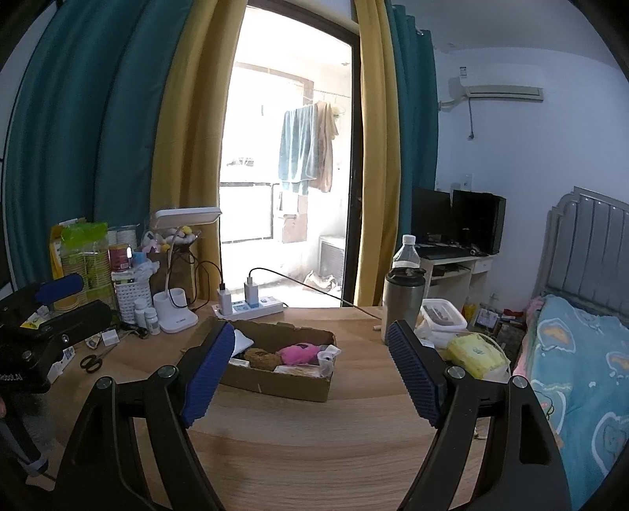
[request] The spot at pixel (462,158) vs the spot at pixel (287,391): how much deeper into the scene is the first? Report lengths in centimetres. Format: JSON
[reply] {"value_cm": 138.5}
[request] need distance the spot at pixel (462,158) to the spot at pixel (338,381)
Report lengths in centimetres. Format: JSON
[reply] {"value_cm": 217.0}
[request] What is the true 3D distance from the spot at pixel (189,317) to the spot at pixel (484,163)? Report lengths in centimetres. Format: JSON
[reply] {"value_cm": 228.8}
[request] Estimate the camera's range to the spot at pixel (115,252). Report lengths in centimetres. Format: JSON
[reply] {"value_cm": 44.4}
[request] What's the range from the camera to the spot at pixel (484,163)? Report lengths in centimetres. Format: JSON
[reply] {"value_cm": 157.5}
